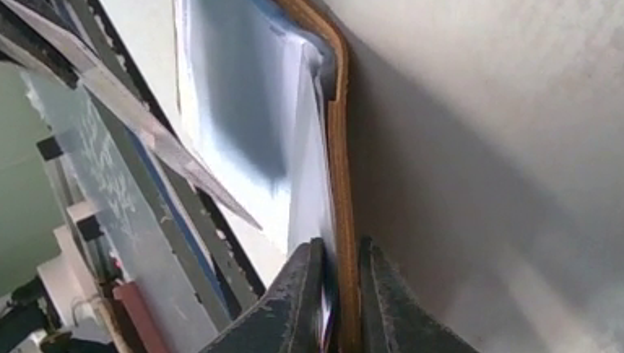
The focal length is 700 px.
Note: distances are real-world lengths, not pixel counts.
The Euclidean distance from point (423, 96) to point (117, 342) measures 670 millimetres.
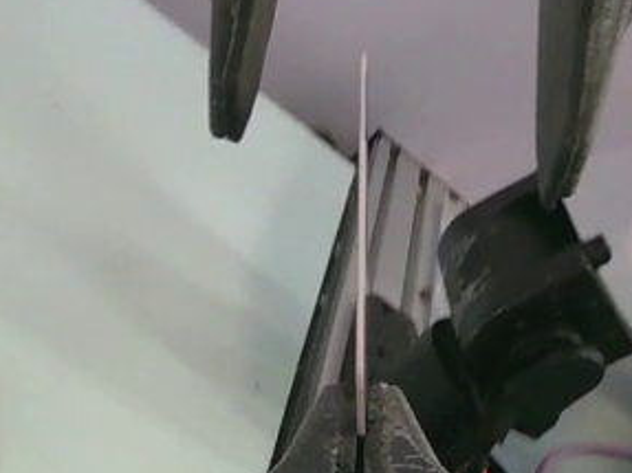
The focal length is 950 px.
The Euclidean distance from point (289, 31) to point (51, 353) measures 391 millimetres.
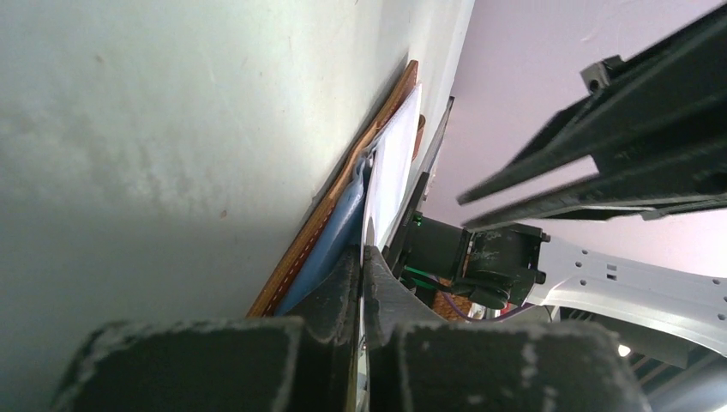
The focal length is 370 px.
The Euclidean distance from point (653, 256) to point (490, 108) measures 397 millimetres.
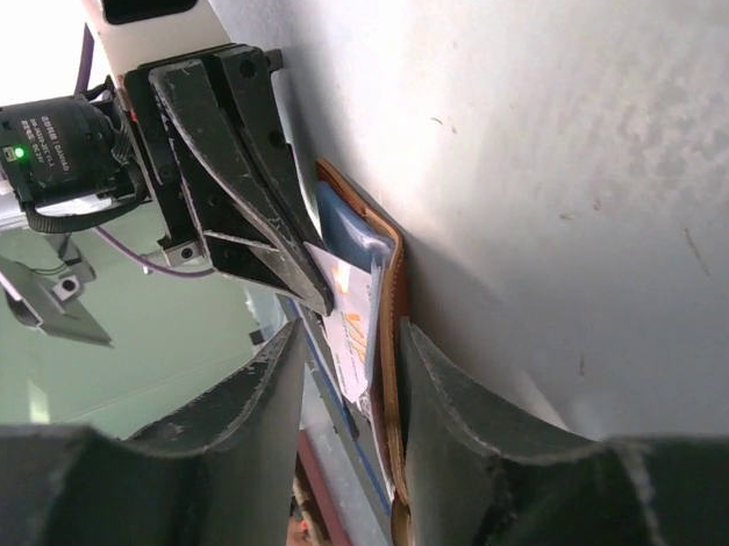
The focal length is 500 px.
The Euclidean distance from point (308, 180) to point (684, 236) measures 218 millimetres.
